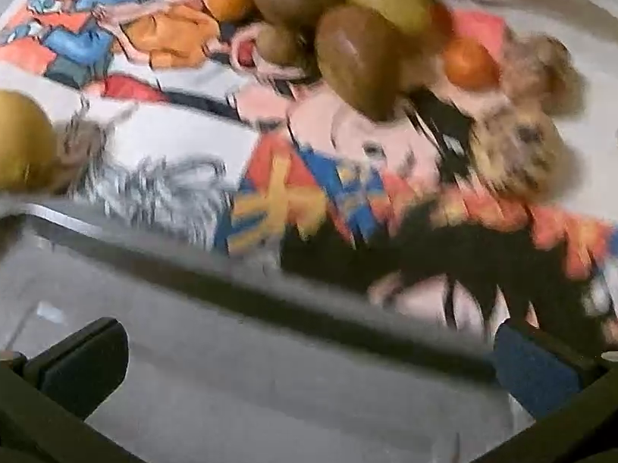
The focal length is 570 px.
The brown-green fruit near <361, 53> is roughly 5.1 cm across.
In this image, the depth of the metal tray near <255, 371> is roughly 24.3 cm.
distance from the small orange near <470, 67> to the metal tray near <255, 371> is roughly 23.3 cm
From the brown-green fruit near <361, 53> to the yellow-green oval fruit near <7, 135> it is 20.4 cm.
